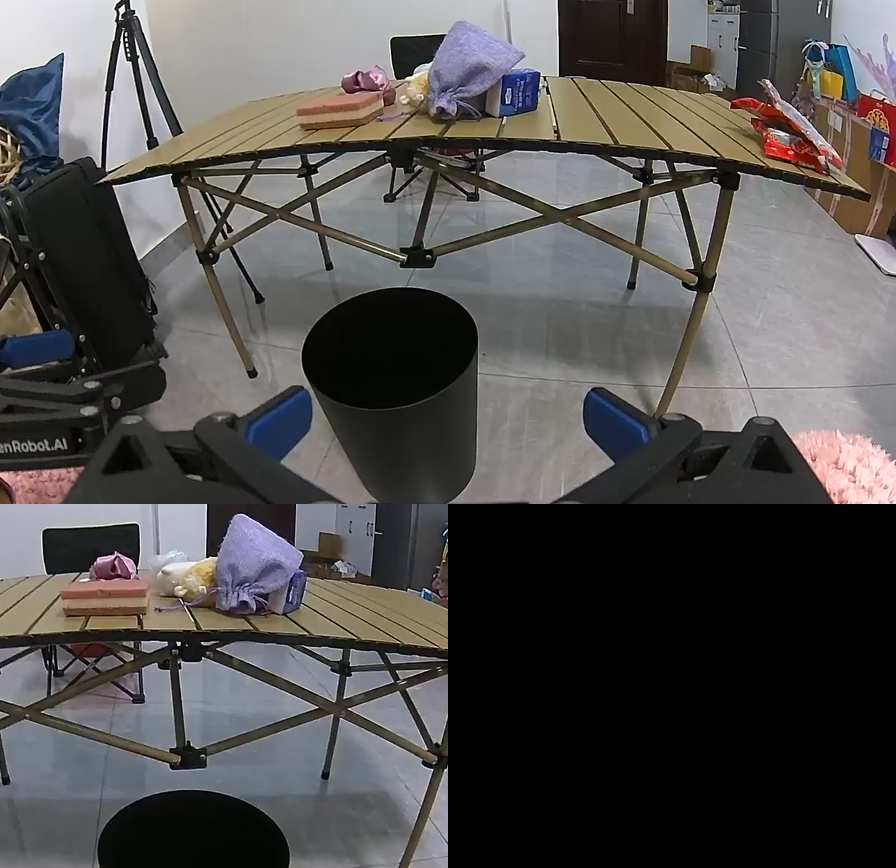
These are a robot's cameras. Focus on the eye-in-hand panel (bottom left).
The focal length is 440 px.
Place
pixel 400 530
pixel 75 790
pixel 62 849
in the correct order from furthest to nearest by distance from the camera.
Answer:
pixel 400 530 → pixel 75 790 → pixel 62 849

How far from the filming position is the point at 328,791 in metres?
1.06

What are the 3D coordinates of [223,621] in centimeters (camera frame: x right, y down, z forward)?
(0.1, -7.0, 48.0)

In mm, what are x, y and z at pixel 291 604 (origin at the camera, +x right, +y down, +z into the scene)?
(87, -105, 552)

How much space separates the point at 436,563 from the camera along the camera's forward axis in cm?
277.1

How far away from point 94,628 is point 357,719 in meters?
0.35

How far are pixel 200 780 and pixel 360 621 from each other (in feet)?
2.07

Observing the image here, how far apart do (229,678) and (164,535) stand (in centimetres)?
79.0

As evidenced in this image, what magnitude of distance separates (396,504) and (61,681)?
260.6 centimetres

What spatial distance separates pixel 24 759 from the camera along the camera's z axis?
3.551 ft

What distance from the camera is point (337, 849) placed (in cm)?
85.7

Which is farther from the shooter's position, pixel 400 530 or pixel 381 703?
pixel 400 530

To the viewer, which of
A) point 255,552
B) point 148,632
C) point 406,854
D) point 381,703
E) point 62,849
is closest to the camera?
point 148,632

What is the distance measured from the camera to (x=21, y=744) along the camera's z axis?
1154mm

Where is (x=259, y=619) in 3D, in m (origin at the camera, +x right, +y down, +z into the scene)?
(0.043, -0.078, 0.510)

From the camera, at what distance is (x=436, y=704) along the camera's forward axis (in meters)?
1.72

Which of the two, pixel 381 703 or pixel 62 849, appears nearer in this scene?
pixel 62 849

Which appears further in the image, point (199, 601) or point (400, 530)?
point (400, 530)

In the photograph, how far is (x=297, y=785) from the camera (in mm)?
1069

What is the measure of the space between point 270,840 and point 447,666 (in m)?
0.35

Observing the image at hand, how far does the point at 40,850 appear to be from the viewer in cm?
77.1

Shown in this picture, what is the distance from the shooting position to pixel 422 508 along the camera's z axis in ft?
8.63

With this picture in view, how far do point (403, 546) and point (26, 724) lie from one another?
2676 mm
